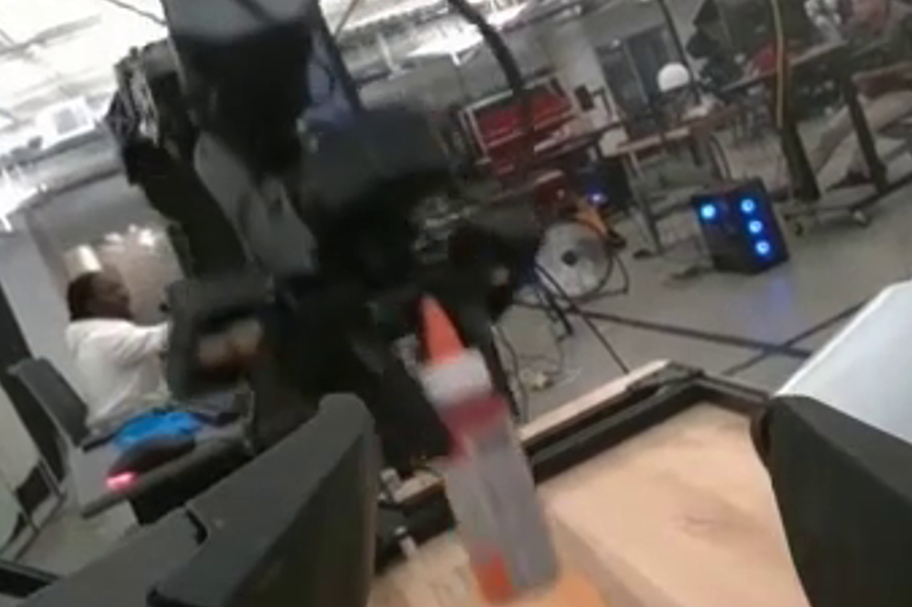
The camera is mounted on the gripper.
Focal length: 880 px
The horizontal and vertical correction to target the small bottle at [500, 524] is 0.9 cm left and 15.4 cm down.
